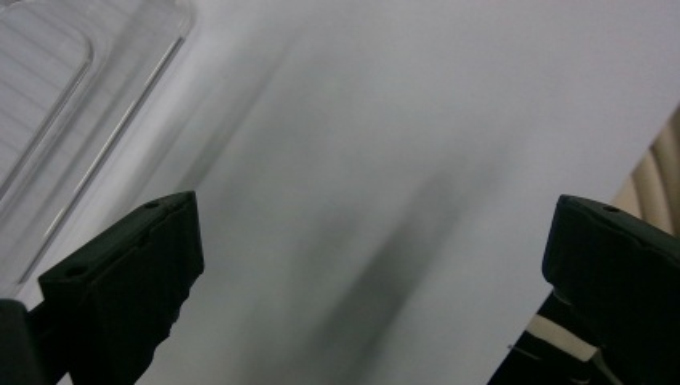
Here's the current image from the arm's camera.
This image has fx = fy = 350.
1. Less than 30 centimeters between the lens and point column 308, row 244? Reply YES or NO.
YES
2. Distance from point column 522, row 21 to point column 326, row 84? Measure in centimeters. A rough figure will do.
9
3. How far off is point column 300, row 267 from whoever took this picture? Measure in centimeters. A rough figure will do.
15
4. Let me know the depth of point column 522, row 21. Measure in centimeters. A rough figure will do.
15
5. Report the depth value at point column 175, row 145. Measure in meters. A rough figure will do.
0.15
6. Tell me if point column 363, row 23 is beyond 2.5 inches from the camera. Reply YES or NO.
YES
